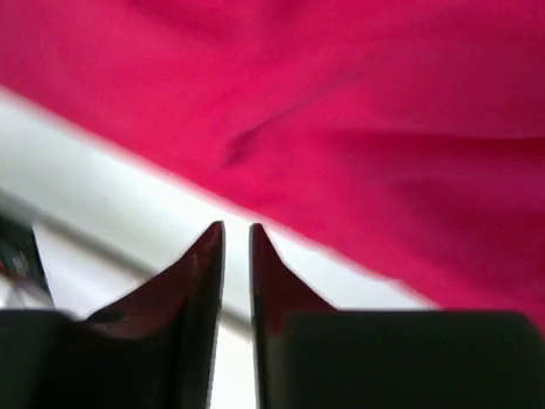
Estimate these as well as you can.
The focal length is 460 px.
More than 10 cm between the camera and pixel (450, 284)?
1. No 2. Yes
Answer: 2.
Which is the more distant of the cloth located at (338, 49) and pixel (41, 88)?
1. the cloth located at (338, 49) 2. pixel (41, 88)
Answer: 2.
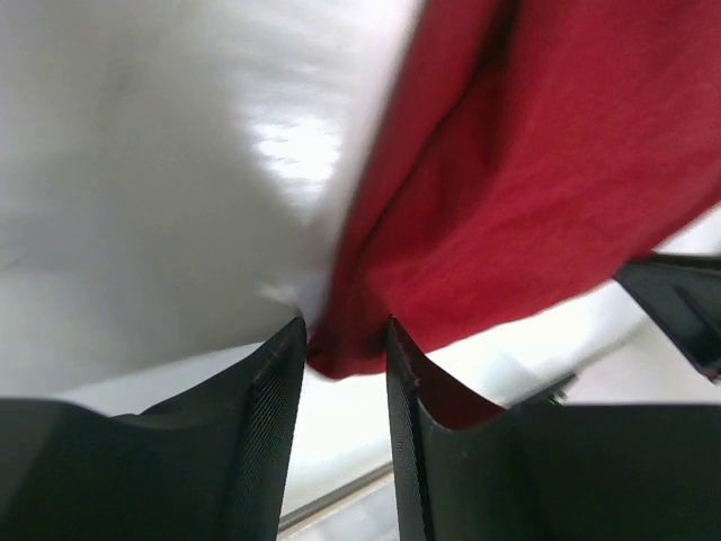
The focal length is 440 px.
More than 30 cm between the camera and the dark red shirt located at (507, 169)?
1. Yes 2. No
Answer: 2.
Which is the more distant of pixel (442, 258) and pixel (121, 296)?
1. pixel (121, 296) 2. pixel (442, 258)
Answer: 2.
